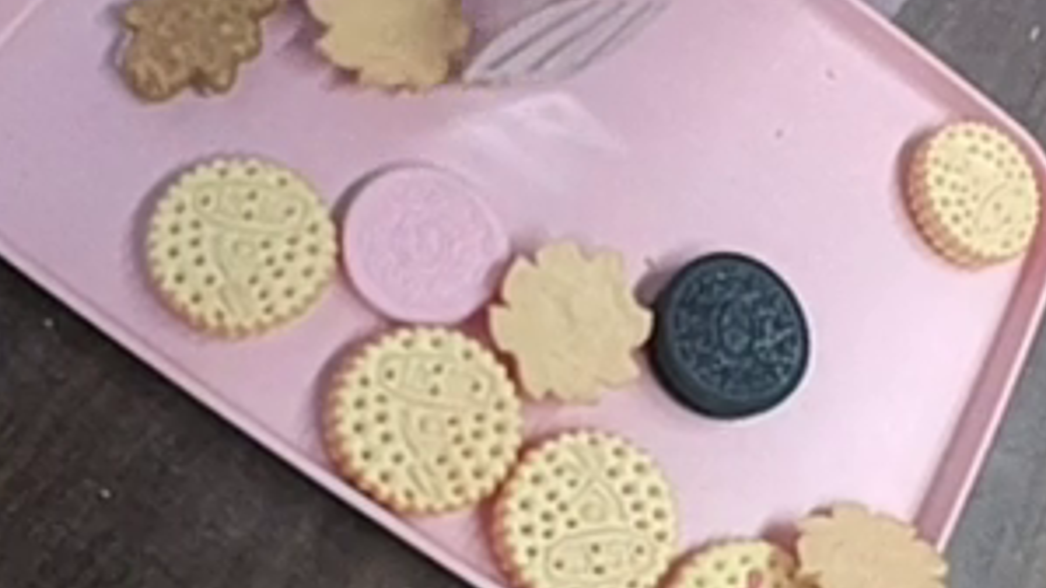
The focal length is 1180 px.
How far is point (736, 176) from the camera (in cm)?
34.4
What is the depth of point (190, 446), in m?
0.286
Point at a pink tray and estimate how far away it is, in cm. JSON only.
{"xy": [753, 124], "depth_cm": 35.1}
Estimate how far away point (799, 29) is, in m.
0.365
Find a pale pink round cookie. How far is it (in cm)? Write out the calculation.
Pixel: (421, 236)
Opposite edges: (362, 187), (480, 306)
Span in the image = sqrt((480 - 362)^2 + (306 - 187)^2) = 168 px
Real span ≈ 4.4 cm
Distance from the camera = focal length * real span / span in the image = 1180 * 4.4 / 168 = 30.9 cm
